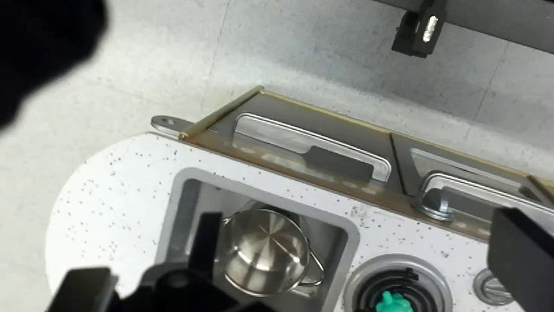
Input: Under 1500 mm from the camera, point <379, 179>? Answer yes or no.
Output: Yes.
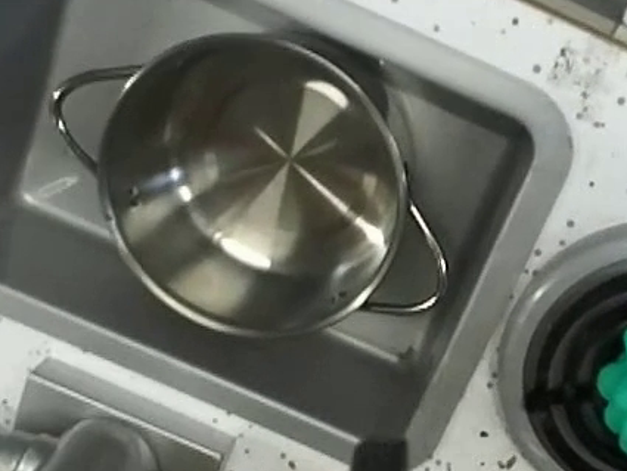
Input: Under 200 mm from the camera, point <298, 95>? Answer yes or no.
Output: No.
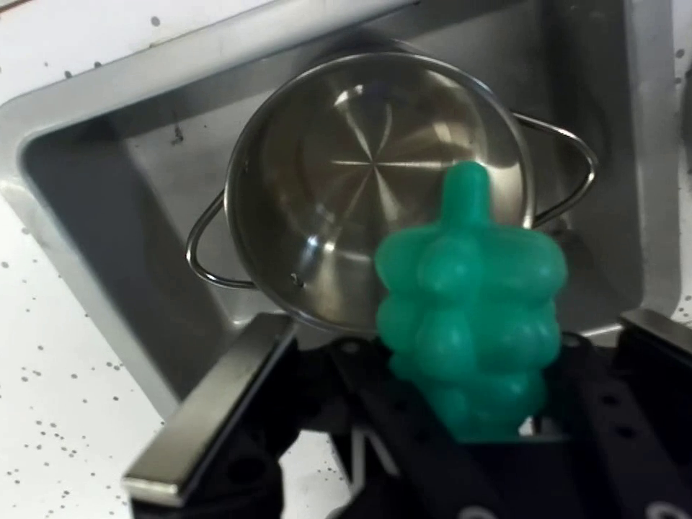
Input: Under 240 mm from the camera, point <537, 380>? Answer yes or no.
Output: Yes.
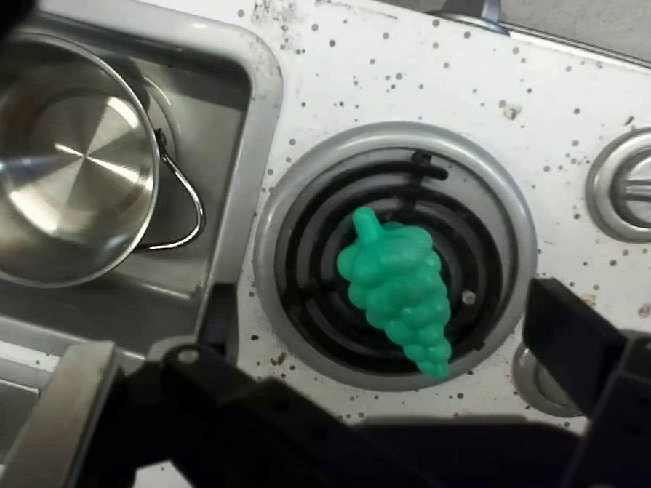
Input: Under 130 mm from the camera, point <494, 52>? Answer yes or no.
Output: No.
